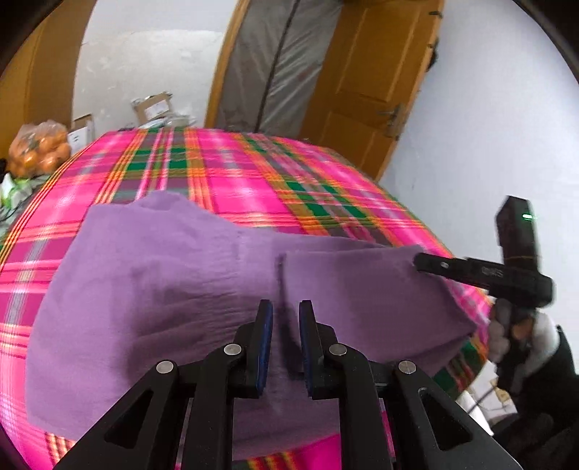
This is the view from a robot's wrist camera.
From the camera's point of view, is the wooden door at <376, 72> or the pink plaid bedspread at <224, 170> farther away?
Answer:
wooden door
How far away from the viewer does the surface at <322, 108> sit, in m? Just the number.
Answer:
1.424
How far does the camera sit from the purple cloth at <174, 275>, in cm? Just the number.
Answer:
14.4
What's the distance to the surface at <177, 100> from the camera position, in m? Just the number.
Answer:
1.005
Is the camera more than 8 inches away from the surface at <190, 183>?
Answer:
Yes
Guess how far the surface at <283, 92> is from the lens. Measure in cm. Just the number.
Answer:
147.2
